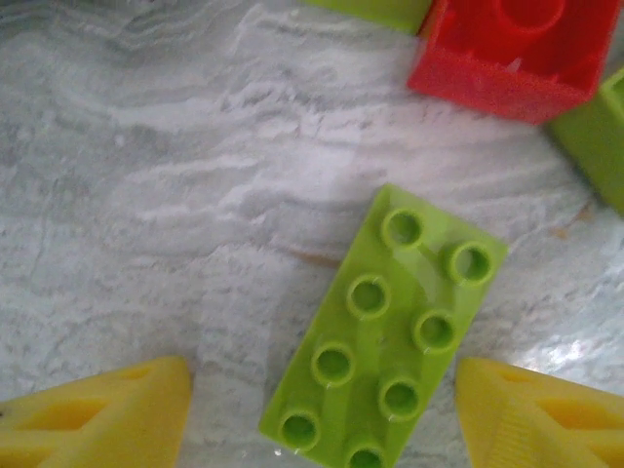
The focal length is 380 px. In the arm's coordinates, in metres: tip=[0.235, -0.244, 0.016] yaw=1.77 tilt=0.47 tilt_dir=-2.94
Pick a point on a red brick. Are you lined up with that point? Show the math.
Red brick: at (512, 49)
Where the gripper would land: (322, 378)
Error right in the picture ≈ 0.036 m
Error up in the picture ≈ 0.069 m
Picture right, in the arm's axes = (cos(yaw), sin(yaw)) = (cos(1.77), sin(1.77)) = (-0.198, 0.980)
Picture up, in the arm's axes = (-sin(yaw), cos(yaw)) = (-0.980, -0.198)
Move = error right × picture right + error up × picture up = 0.036 × (-0.198, 0.980) + 0.069 × (-0.980, -0.198) = (-0.075, 0.022) m
Target = tip + move = (0.235, -0.244) + (-0.075, 0.022) = (0.160, -0.222) m
Length of the move = √((-0.075)² + 0.022²) = 0.078 m
Lined up (within 0.02 m)? 0.078 ≥ 0.02, so no
